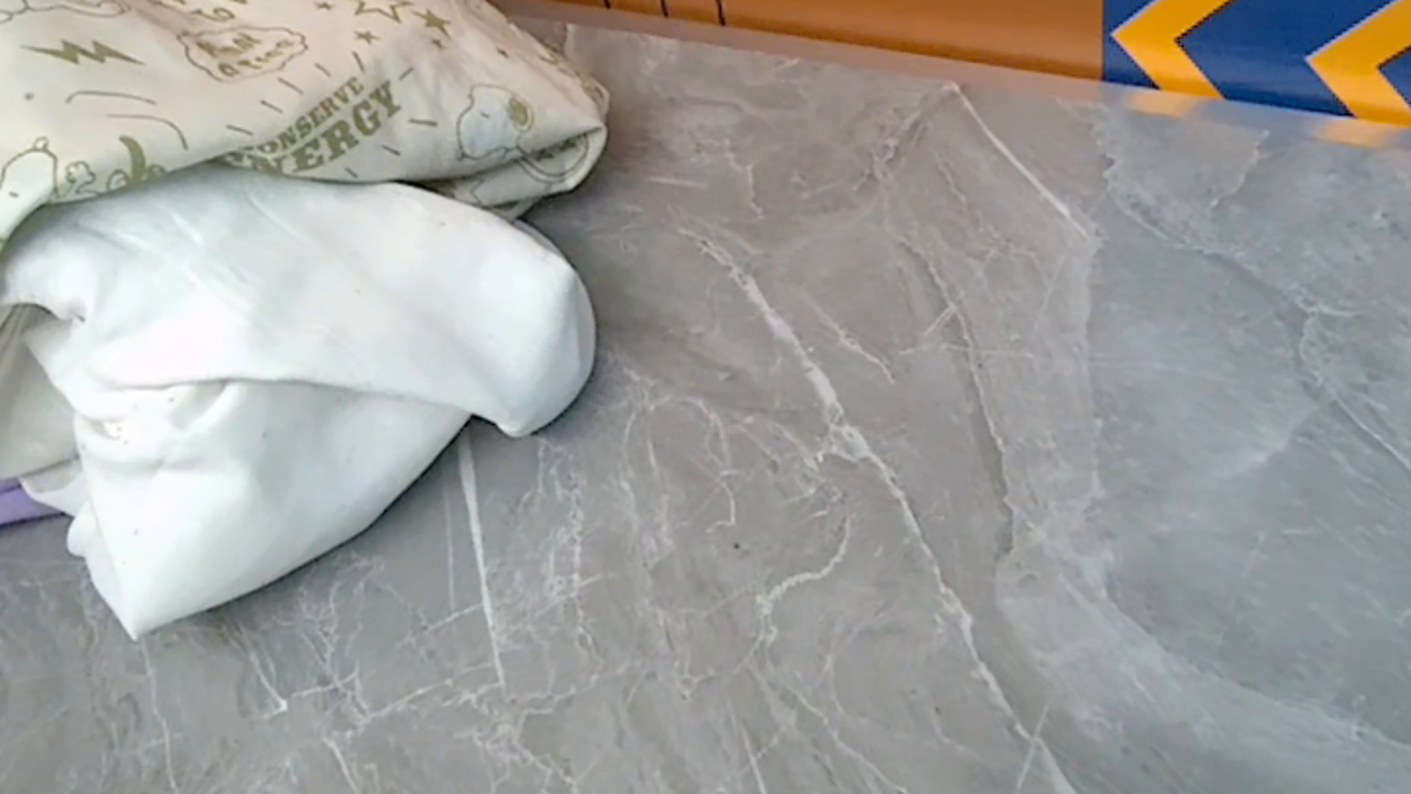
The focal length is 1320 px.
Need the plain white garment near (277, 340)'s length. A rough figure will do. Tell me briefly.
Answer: Judging from the image, the plain white garment near (277, 340) is about 175 mm long.
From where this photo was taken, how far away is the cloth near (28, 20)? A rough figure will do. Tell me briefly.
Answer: The range from the camera to the cloth near (28, 20) is 424 mm.
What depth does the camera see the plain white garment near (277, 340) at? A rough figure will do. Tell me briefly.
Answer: In camera coordinates, the plain white garment near (277, 340) has a depth of 413 mm.
